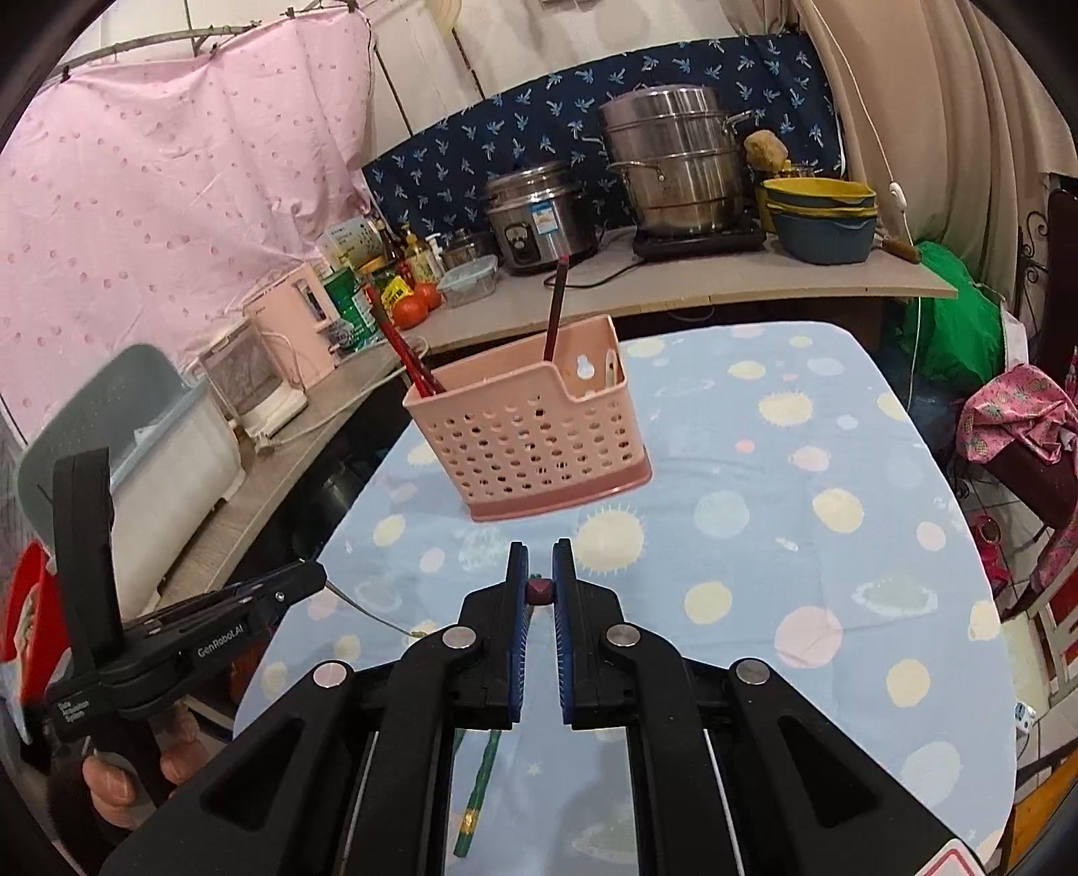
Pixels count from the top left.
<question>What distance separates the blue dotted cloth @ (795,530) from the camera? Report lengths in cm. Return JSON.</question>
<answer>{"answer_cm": 28.0}</answer>
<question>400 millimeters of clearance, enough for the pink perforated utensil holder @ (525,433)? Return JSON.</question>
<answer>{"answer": true}</answer>
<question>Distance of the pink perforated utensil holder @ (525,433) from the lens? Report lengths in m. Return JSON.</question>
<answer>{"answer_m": 0.351}</answer>
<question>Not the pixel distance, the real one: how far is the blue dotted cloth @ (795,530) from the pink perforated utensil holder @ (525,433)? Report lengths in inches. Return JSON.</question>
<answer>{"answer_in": 9.3}</answer>
